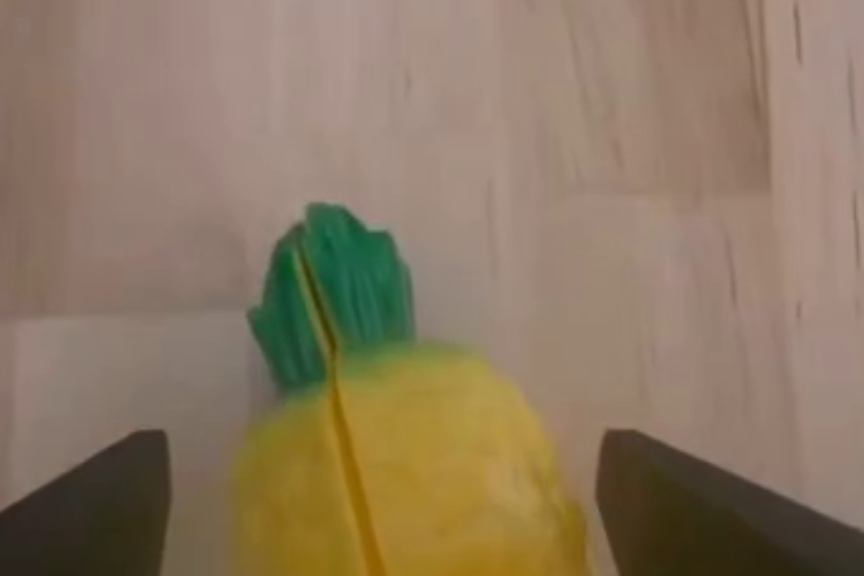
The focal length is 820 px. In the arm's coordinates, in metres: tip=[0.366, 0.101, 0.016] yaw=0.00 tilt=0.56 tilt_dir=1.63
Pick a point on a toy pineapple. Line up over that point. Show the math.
Toy pineapple: at (413, 567)
Going straight down, the gripper lands at: (397, 454)
Error right in the picture: about 0.001 m
Error up in the picture: about -0.013 m
Picture right, in the arm's axes = (cos(yaw), sin(yaw)) = (cos(0.00), sin(0.00)) = (1.000, 0.000)
Picture up, in the arm's axes = (-sin(yaw), cos(yaw)) = (0.000, 1.000)
Move = error right * picture right + error up * picture up = 0.001 * (1.000, 0.000) + (-0.013) * (0.000, 1.000) = (0.001, -0.013) m
New position = tip + move = (0.366, 0.101) + (0.001, -0.013) = (0.367, 0.088) m
Distance to move = sqrt(0.001^2 + (-0.013)^2) = 0.013 m
Lined up to begin with (within 0.02 m)? 0.013 < 0.02, so yes
